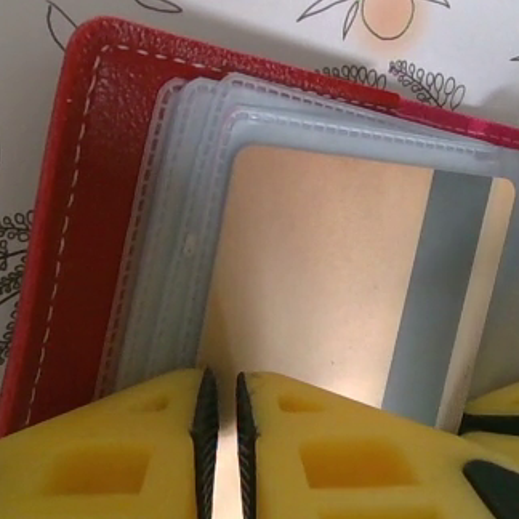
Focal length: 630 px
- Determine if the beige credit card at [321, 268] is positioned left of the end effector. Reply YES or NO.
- NO.
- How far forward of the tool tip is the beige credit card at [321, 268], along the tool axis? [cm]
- 1.1 centimetres.
